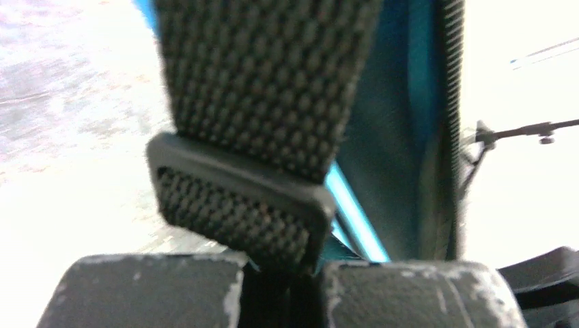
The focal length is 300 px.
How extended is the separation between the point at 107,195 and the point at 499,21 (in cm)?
69.2

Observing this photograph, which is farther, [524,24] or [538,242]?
[538,242]

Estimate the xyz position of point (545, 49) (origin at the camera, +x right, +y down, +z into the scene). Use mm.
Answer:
(542, -249, 630)

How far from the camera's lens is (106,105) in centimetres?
27.3

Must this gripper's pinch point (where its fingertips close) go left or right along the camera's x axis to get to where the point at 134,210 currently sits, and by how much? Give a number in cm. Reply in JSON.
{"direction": "left", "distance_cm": 14.8}

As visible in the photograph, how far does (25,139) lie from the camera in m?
0.239

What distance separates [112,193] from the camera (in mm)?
269

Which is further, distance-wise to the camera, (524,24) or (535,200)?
(535,200)

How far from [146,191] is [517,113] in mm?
801

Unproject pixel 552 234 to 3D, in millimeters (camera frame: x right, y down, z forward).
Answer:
(535, 143, 606)

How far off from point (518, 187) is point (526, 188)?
0.015 meters

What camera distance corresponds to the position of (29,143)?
0.789 feet

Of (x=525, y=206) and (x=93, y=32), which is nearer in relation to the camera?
(x=93, y=32)

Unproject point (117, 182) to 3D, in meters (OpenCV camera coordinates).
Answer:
(-0.164, 0.016, 0.271)

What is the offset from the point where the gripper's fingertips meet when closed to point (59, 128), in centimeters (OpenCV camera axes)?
(-20.0, -5.0, 10.3)

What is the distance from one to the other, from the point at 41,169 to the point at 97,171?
0.039 meters

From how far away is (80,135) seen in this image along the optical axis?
0.260 metres

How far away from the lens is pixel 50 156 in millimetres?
247

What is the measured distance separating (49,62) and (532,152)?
850 millimetres

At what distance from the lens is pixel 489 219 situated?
2.090 feet

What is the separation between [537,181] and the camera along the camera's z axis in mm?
641

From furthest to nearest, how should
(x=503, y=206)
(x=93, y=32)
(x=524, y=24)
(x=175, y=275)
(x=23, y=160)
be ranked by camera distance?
(x=503, y=206), (x=524, y=24), (x=93, y=32), (x=23, y=160), (x=175, y=275)

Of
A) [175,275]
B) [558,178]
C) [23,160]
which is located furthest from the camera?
[558,178]

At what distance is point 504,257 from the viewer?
0.657m

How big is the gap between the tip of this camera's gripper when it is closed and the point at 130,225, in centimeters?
19.9

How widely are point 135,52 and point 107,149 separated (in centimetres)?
10.1

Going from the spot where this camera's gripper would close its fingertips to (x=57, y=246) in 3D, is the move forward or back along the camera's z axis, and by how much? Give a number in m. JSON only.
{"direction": "forward", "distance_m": 0.095}
